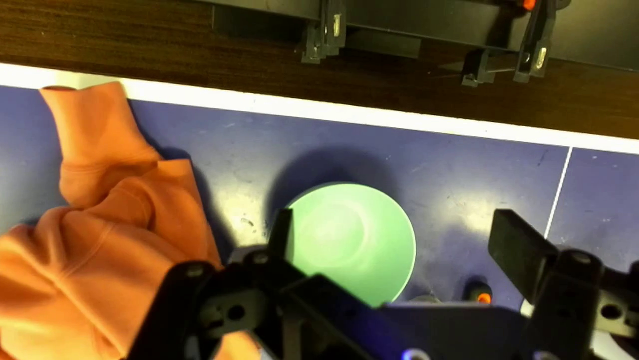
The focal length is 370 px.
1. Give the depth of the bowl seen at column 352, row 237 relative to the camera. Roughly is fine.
47 cm.
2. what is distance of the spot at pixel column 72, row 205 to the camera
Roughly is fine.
36 cm.
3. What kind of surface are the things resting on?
a blue tabletop with white lines
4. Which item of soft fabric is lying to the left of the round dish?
an orange garment
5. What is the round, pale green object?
It is a bowl.
